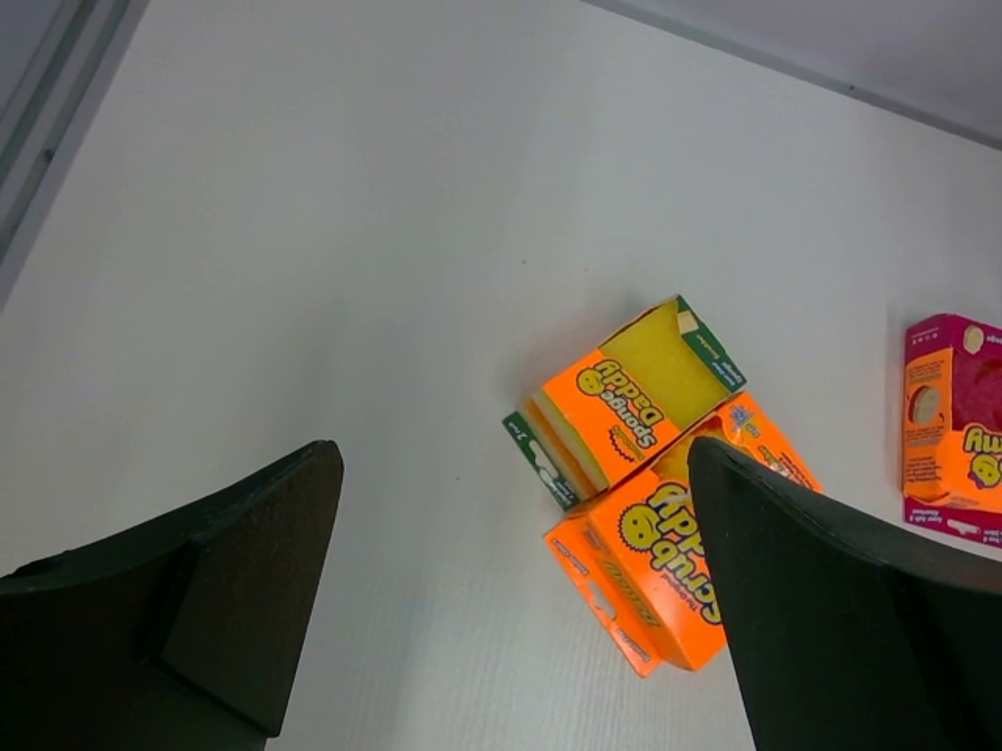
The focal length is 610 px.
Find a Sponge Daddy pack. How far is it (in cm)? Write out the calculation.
Position in the image: (617, 407)
Opposite edges: (535, 467), (715, 336)
Span in the image = √((715 − 535)² + (467 − 336)²) = 223 px
True span ≈ 13.8 cm
Depth = focal length × true span / span in the image = 610 × 13.8 / 223 = 37.7 cm
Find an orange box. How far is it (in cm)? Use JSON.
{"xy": [628, 546], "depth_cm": 33.7}
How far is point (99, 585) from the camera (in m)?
0.065
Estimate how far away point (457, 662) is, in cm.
34.1
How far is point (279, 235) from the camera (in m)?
0.386
